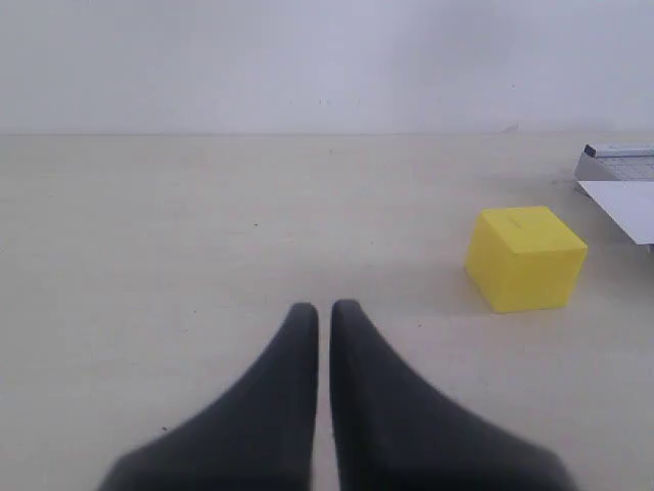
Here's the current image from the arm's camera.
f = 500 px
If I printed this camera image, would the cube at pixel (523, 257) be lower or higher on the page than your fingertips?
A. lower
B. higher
B
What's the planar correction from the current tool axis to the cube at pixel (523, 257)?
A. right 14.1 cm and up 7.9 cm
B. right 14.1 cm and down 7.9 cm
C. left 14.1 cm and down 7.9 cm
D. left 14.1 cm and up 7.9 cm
B
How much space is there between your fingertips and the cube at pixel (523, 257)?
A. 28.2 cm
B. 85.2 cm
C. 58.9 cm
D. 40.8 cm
A
